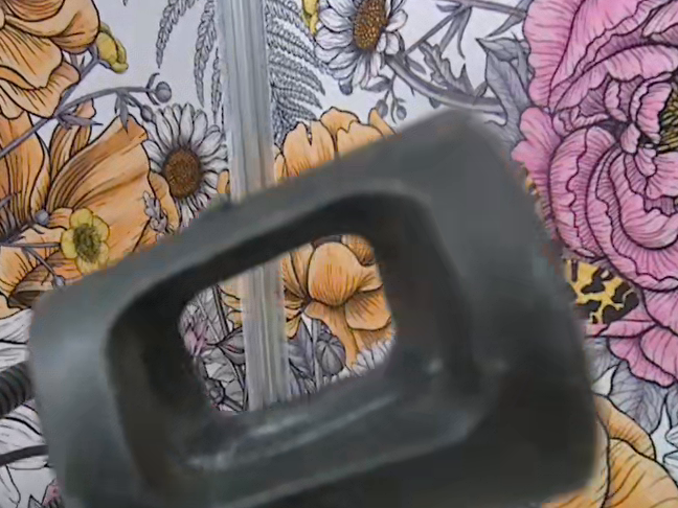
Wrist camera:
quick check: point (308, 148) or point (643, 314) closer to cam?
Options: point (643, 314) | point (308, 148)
point (643, 314)
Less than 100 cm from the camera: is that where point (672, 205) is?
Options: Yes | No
Yes
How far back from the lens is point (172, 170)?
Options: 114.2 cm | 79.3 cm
79.3 cm
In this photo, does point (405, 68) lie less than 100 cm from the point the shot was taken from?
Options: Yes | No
Yes
